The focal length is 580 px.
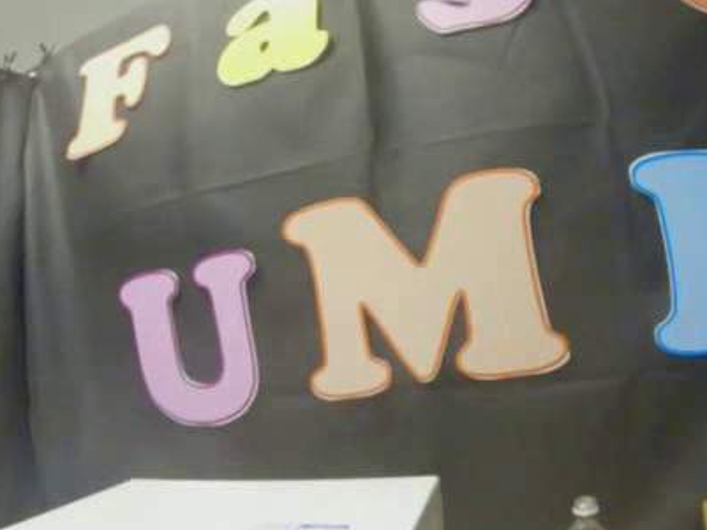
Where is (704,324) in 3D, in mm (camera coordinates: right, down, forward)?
(452, 66, 631)

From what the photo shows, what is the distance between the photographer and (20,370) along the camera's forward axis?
1038mm

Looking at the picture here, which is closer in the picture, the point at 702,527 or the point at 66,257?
the point at 702,527

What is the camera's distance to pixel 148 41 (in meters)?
1.05

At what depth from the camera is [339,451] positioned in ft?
2.52

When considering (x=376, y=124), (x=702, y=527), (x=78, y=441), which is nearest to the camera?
(x=702, y=527)

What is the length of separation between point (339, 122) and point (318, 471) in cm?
59.5

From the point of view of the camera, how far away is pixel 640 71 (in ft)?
2.30

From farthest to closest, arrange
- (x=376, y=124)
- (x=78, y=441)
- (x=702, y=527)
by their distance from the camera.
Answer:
(x=78, y=441)
(x=376, y=124)
(x=702, y=527)

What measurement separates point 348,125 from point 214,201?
0.26 metres

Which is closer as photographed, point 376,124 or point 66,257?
point 376,124

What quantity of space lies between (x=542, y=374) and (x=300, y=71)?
25.67 inches

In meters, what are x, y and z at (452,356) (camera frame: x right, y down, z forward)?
(0.131, 0.136, 0.735)

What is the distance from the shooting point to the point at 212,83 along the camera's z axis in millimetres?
961

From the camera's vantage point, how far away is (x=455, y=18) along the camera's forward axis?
818 millimetres

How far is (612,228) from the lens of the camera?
0.69 meters

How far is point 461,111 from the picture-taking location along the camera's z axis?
2.568 ft

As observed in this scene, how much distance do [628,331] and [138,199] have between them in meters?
0.84

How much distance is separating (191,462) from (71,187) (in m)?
0.68

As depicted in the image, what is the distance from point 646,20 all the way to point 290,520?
2.931 ft

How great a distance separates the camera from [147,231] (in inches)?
37.75

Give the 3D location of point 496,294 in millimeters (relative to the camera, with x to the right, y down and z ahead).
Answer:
(186, 41, 725)

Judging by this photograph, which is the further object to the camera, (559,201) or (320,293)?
(320,293)
